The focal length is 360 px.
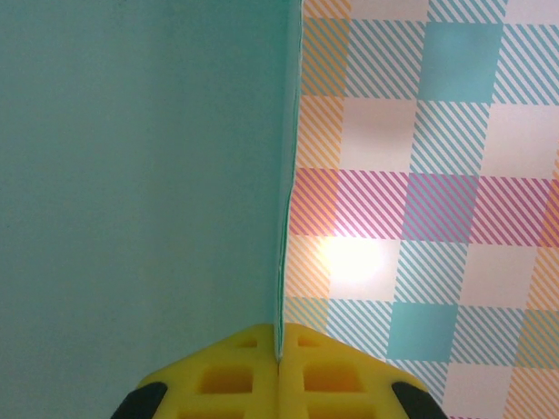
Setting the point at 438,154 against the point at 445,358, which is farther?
the point at 445,358

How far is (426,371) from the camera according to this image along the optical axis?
1.661 feet

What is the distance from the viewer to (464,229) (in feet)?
1.517

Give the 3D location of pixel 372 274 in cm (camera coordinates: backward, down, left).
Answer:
(-47.7, 8.7, -12.3)

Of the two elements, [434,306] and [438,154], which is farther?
[434,306]

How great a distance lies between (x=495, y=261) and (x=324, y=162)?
26.2cm

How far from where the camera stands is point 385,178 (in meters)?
0.450

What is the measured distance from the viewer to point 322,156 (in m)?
0.445

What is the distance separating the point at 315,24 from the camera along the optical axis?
1.355 feet

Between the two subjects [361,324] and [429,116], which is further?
[361,324]

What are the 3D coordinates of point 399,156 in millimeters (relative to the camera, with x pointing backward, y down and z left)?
(-444, -65, -148)

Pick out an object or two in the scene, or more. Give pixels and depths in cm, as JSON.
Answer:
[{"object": "plaid wall", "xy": [440, 172], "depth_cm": 44.7}]

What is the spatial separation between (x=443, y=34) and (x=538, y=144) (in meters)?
0.179

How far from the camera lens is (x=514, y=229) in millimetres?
462

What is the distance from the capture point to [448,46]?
41.7cm

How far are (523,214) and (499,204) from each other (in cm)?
3.5

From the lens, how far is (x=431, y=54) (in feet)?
1.373

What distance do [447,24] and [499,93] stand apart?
10.2cm
